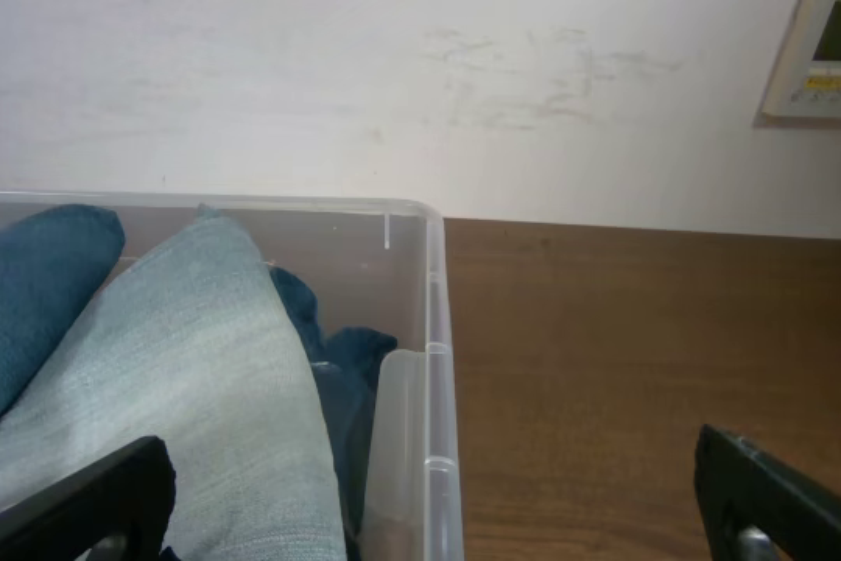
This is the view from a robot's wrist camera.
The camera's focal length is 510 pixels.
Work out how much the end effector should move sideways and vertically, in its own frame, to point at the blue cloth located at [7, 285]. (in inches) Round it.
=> Left: 7 inches and down: 1 inch.
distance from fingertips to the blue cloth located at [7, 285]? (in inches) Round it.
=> ~9 inches.
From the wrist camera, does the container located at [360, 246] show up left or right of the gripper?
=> Left.
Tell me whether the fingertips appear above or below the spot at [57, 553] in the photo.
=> In the photo, the fingertips are above the spot at [57, 553].
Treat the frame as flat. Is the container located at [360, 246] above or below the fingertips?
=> The container located at [360, 246] appears above the fingertips in the frame.
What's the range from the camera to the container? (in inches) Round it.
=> ~12 inches.
